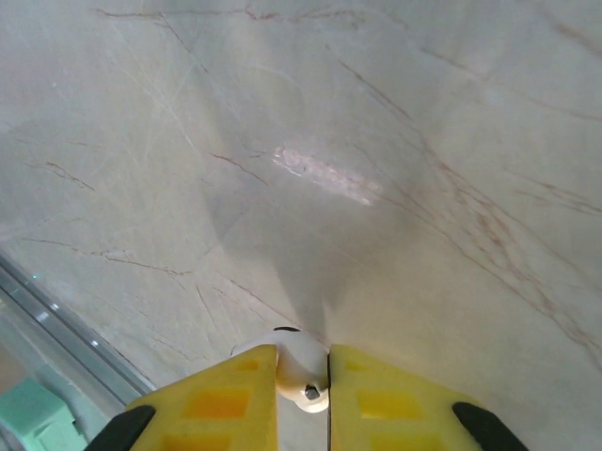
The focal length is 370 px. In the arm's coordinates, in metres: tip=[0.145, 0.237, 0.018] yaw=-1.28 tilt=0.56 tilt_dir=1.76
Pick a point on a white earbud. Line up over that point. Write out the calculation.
White earbud: pixel (299, 375)
Where the gripper would land: (302, 366)
Gap right in the image ≈ 0.001 m
Gap up in the image ≈ -0.001 m
Image right, in the arm's axes = (cos(yaw), sin(yaw)) = (cos(-1.28), sin(-1.28)) = (0.287, -0.958)
Image up, in the arm's axes = (-sin(yaw), cos(yaw)) = (0.958, 0.287)
Move = gap right × image right + gap up × image up = 0.001 × (0.287, -0.958) + (-0.001) × (0.958, 0.287) = (-0.001, -0.001) m
Goal = tip + move = (0.145, 0.237) + (-0.001, -0.001) = (0.144, 0.236) m
Length of the move = √((-0.001)² + (-0.001)²) = 0.001 m
Lined up to begin with (within 0.02 m)? 0.001 < 0.02, so yes
